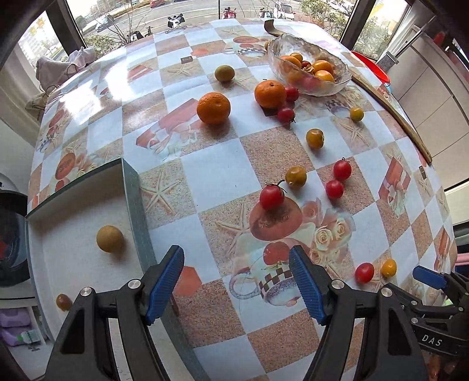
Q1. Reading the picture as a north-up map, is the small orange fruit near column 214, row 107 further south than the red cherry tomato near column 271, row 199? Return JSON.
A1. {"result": "no"}

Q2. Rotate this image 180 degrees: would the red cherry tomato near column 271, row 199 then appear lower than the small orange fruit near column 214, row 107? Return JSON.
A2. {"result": "no"}

